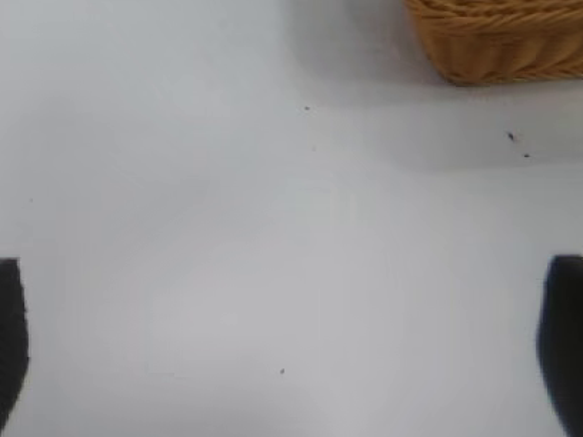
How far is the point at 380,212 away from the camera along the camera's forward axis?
39.1 centimetres

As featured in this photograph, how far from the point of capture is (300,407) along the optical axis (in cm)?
33.6

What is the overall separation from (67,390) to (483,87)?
0.923 feet

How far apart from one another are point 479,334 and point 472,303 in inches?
0.63

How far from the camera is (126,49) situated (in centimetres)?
46.5

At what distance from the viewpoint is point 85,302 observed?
36.7cm

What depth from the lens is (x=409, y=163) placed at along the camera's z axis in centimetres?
40.8

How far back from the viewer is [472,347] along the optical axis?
0.351m

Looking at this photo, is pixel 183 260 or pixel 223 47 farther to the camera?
pixel 223 47

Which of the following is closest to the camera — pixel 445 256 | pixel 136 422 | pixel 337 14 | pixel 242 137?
pixel 136 422

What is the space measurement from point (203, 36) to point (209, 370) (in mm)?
225

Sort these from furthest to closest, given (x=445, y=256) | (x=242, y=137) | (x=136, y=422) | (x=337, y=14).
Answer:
1. (x=337, y=14)
2. (x=242, y=137)
3. (x=445, y=256)
4. (x=136, y=422)

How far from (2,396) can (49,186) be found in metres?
0.303

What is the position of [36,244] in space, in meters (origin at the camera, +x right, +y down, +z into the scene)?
(-0.131, 0.013, 0.384)

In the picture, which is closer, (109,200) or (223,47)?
(109,200)

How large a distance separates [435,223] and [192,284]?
5.06 inches

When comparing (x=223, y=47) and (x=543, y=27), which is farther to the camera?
(x=223, y=47)

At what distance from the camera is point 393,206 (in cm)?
39.2

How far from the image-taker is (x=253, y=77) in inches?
17.64

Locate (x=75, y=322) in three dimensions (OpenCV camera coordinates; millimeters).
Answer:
(-104, 49, 361)

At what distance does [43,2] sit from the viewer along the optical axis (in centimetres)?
49.4

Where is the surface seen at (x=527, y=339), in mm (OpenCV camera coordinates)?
(111, 56, 355)

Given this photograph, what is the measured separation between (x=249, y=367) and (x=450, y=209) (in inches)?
5.29
